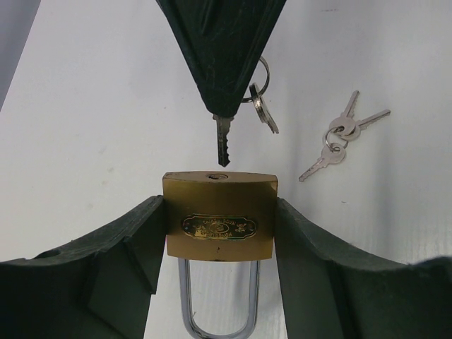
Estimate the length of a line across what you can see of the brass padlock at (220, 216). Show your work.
Real span ≈ 4.6 cm
Endpoints: (220, 172), (220, 260)
Span in the image = 260 - 172 = 88 px
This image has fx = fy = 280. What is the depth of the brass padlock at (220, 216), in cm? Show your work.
Depth = focal length · real span / span in the image = 280 · 4.6 / 88 = 14.6 cm
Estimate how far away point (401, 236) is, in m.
0.20
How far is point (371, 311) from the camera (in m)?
0.05
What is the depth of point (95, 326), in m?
0.07
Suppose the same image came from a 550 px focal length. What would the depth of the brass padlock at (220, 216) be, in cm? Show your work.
Depth = focal length · real span / span in the image = 550 · 4.6 / 88 = 28.8 cm
